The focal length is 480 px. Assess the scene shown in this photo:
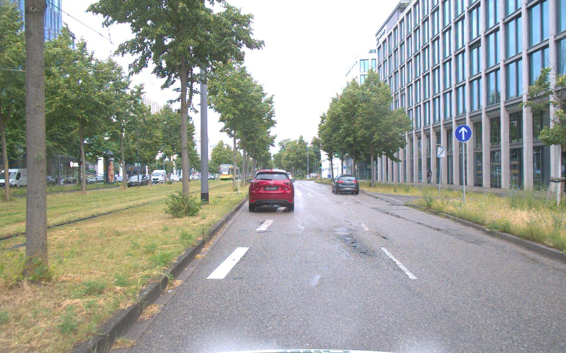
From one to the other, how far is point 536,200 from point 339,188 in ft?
62.9

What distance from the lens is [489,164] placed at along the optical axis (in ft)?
150

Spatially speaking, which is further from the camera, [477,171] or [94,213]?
[477,171]

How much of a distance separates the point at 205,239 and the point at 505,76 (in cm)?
3919

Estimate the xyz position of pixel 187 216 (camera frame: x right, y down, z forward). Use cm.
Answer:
(-316, 129, 1498)

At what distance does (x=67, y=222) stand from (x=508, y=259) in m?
12.2

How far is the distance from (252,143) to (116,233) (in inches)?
1752

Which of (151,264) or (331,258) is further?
(331,258)

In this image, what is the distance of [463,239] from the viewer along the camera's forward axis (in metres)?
11.1

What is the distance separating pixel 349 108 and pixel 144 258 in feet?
132

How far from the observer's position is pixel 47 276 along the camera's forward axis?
18.2 feet

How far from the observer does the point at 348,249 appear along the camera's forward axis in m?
9.52

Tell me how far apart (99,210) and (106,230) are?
7417 mm

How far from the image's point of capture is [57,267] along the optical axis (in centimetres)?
564

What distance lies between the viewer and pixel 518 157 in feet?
142

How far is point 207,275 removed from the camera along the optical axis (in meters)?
7.06

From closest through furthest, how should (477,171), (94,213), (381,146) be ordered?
(94,213), (381,146), (477,171)

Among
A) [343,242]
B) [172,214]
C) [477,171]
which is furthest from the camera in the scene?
[477,171]

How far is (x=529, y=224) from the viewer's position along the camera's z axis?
1055cm

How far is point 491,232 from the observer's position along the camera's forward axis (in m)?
12.2

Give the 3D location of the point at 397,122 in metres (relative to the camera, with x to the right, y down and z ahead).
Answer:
(9.86, -4.39, 42.61)

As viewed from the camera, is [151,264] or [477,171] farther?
[477,171]

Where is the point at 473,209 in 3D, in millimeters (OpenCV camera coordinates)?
(5825, 1072, 14936)
